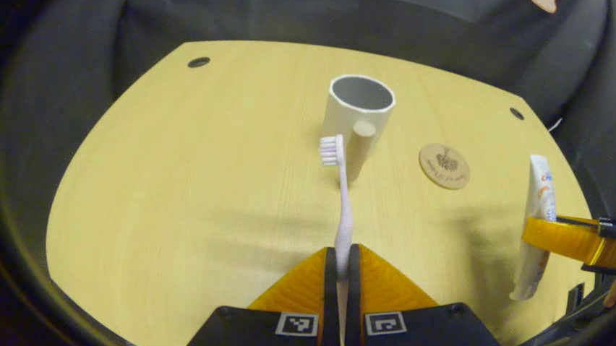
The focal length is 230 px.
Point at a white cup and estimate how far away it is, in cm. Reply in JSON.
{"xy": [362, 100], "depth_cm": 29.5}
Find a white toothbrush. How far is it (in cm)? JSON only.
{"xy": [343, 247], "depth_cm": 12.9}
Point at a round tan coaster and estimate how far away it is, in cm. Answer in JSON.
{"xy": [446, 167], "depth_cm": 32.1}
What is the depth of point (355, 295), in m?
0.09
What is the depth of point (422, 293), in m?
0.08
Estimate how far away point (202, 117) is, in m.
0.33
